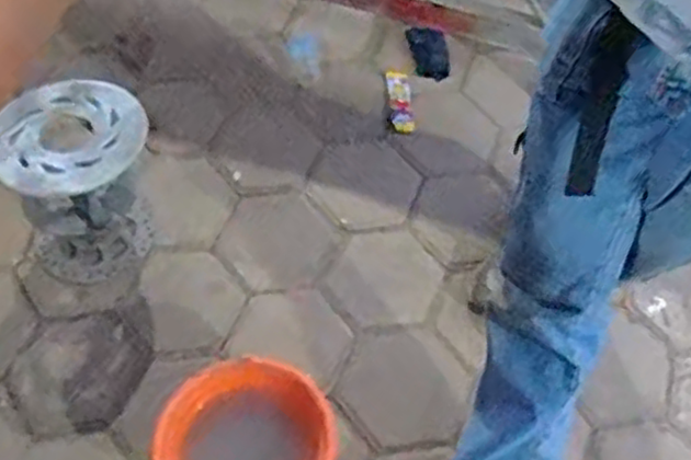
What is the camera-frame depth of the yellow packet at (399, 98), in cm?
150.6
